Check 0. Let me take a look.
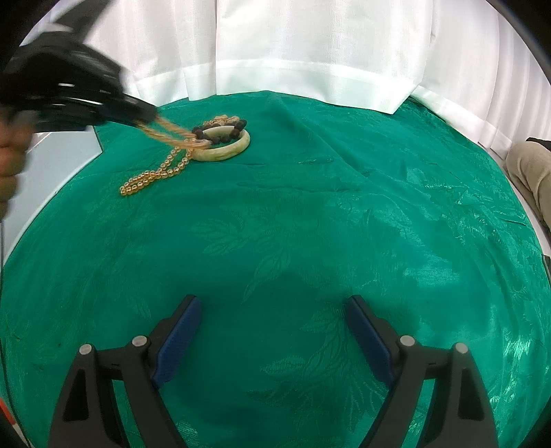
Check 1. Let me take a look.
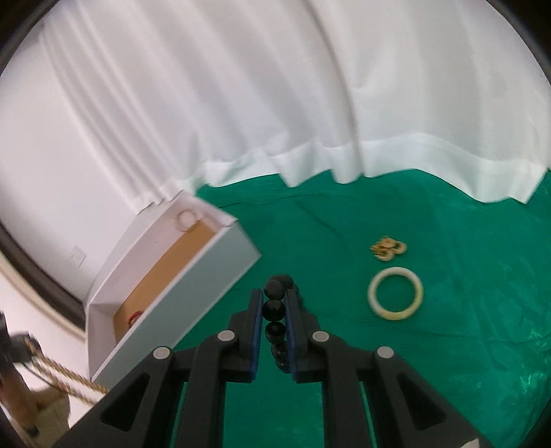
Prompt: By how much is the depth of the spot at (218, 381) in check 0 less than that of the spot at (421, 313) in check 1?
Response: 0.126 m

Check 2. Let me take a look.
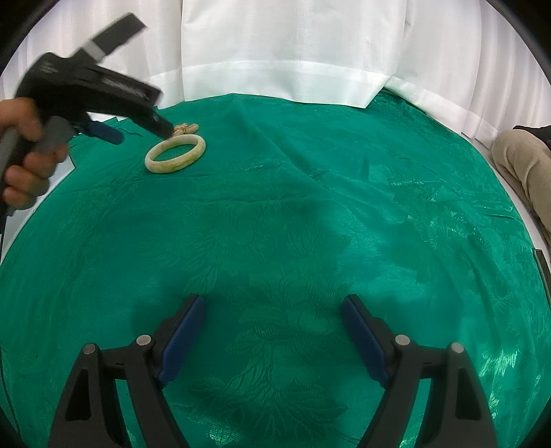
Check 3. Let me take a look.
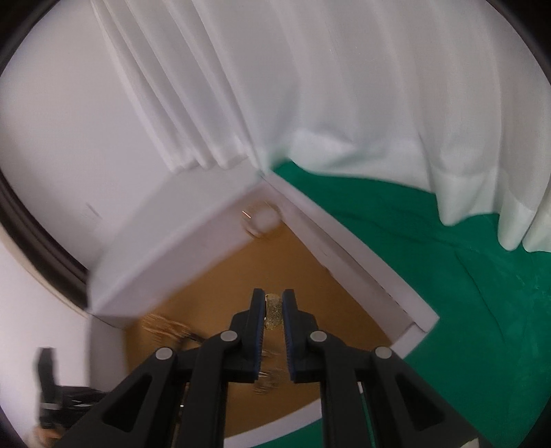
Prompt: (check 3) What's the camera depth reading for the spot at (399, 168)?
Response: about 0.334 m

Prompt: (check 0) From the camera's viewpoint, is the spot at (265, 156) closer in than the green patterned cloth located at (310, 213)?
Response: no

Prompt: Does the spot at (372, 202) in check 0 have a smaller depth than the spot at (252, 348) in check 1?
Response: no

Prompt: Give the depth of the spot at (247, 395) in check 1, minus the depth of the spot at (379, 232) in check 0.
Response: 0.092 m

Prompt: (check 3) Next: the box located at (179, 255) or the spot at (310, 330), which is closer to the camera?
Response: the spot at (310, 330)

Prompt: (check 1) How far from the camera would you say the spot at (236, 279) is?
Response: about 0.392 m

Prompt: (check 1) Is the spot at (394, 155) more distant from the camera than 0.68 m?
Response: no

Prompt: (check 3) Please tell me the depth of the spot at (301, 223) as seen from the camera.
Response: about 0.289 m

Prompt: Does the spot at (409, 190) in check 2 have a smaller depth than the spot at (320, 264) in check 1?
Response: yes

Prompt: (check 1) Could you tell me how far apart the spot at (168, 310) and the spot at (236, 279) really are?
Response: about 0.141 m

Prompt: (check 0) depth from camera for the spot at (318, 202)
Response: about 0.162 m

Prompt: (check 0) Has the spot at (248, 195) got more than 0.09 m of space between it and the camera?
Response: yes

